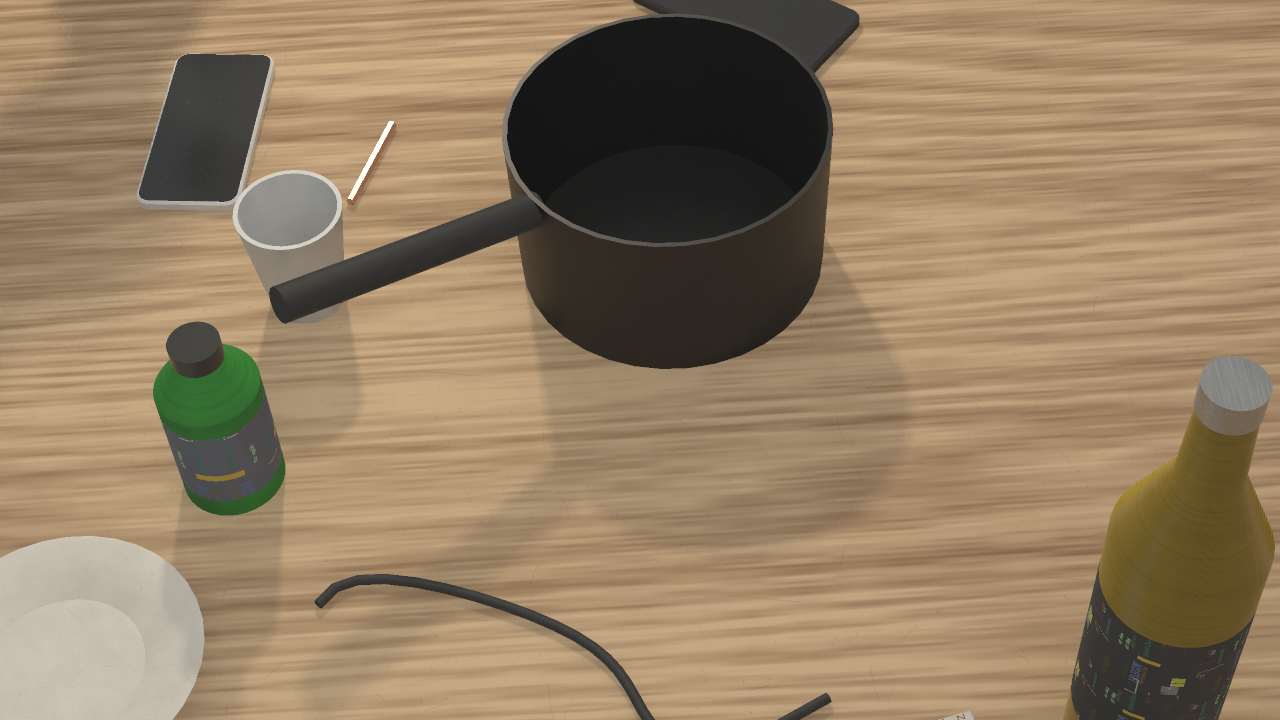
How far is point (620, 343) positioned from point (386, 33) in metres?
0.354

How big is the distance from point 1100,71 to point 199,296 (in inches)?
24.76

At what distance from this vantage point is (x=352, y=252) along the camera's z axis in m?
1.365

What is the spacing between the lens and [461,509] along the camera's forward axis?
1.232 meters

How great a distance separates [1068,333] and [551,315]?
0.321 meters

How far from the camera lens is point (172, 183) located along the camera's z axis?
1.400 m

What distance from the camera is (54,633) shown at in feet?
3.884

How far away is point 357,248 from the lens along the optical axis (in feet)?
4.487

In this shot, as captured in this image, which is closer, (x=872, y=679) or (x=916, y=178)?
(x=872, y=679)

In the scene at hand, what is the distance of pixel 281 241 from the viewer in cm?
133.2

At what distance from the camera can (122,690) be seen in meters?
1.158

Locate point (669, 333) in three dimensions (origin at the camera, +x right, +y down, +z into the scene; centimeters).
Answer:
(1.8, -1.6, 126.6)

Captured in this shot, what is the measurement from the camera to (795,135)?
4.404 feet

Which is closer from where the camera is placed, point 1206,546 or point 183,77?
point 1206,546

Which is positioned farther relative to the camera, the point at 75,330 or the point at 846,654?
the point at 75,330

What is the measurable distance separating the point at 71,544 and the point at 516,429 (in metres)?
0.268

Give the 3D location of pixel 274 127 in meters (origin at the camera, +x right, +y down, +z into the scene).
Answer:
(-0.251, -0.160, 1.442)
